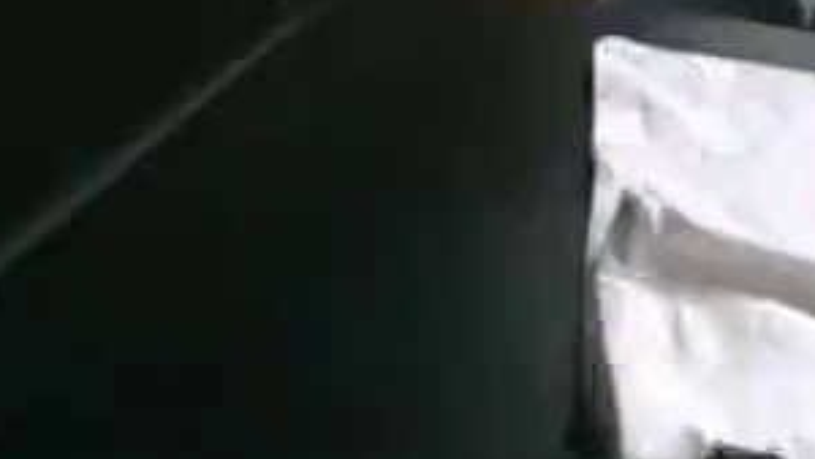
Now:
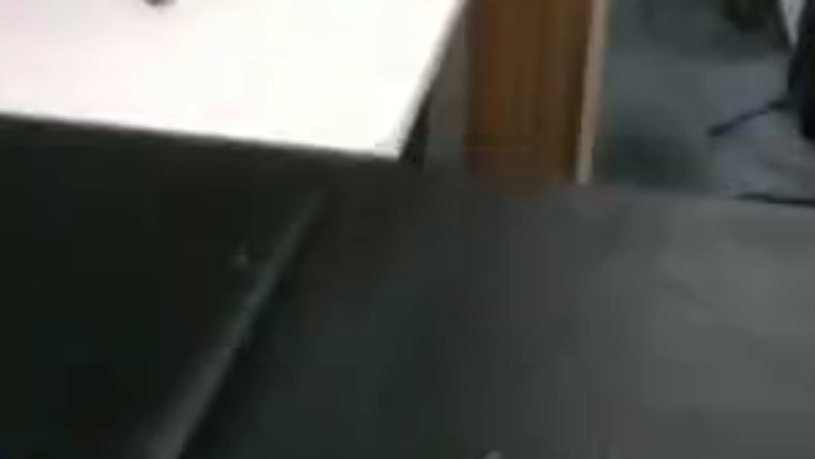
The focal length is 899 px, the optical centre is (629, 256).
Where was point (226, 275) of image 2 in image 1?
[267, 7]
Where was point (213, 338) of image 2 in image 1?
[254, 35]
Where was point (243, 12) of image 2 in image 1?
out of view
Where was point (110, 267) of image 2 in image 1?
out of view
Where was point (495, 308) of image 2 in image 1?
[489, 47]
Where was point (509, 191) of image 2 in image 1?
out of view
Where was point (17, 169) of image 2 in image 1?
out of view
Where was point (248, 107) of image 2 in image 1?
out of view
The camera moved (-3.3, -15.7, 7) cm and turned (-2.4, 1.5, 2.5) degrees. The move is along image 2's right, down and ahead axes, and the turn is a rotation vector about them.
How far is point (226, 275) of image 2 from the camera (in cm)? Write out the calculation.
Same point in image 1: (267, 7)
Lens distortion: small
Corrected for the turn = (267, 7) rotated by (2.4, -1.5, -2.5) degrees = (223, -20)
Shift in y = -20 − 275 = -295 px
Pixels from centre = -20 − 256 = -276 px
Depth = (focal length × move down − pixels from centre × move ahead) ÷ shift = (899 × (-15.7) − (-276) × 7) ÷ (-295) = (-14114.3 − (-1932)) ÷ (-295) = -12182.3 ÷ (-295) = 41.3 cm
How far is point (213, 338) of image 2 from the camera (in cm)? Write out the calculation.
Same point in image 1: (254, 35)
Lens distortion: small
Corrected for the turn = (254, 35) rotated by (2.4, -1.5, -2.5) degrees = (211, 9)
Shift in y = 9 − 338 = -329 px
Pixels from centre = 9 − 256 = -247 px
Depth = (focal length × move down − pixels from centre × move ahead) ÷ shift = (899 × (-15.7) − (-247) × 7) ÷ (-329) = (-14114.3 − (-1729)) ÷ (-329) = -12385.3 ÷ (-329) = 37.6 cm
